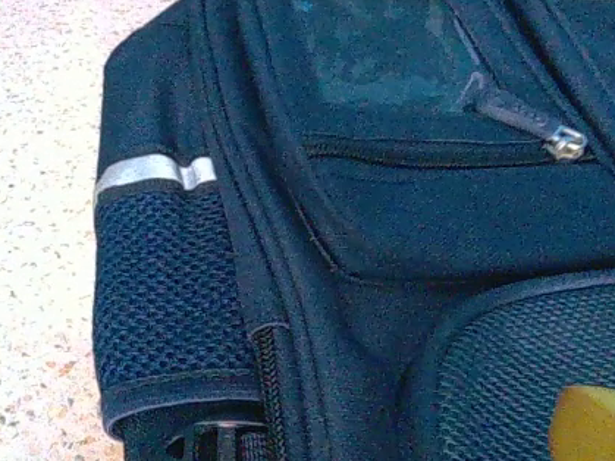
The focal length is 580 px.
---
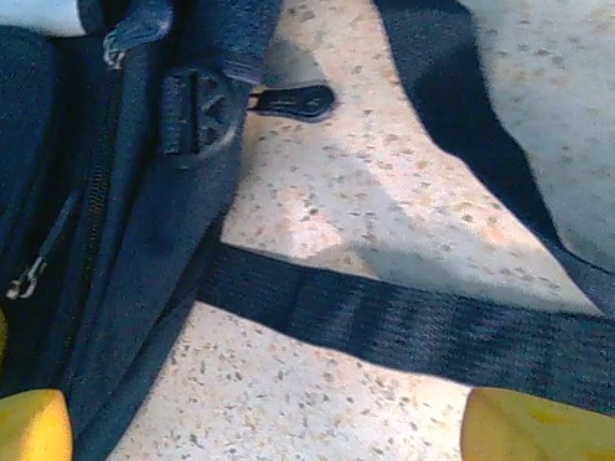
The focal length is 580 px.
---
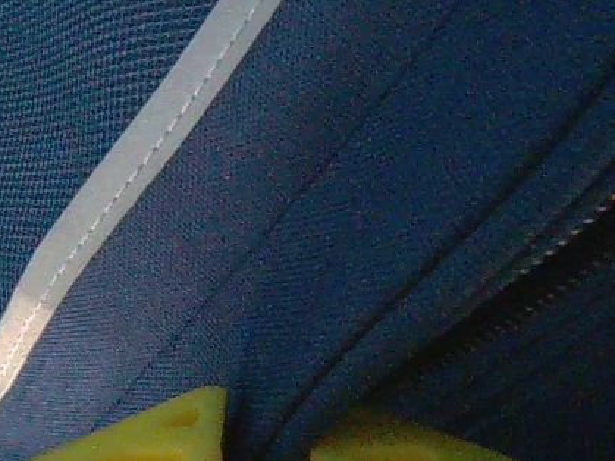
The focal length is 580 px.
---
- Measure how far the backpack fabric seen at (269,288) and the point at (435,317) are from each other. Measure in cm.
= 3.3
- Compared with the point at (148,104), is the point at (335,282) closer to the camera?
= Yep.
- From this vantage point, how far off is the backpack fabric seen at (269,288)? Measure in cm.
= 9.9
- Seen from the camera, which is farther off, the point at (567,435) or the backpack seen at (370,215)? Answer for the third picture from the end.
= backpack seen at (370,215)
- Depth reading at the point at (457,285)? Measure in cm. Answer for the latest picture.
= 7.3
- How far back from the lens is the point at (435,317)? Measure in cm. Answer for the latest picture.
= 7.4
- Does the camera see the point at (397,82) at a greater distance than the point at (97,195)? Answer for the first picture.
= Yep.
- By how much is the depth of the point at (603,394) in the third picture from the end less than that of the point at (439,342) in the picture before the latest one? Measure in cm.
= 8.1
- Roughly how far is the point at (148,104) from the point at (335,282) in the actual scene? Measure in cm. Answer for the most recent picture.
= 5.5
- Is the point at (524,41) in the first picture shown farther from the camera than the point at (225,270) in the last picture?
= Yep.
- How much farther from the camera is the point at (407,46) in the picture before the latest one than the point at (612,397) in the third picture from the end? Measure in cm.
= 8.8
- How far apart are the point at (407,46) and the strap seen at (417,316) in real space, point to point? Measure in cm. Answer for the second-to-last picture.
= 8.2
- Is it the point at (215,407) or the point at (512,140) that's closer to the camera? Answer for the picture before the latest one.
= point at (512,140)
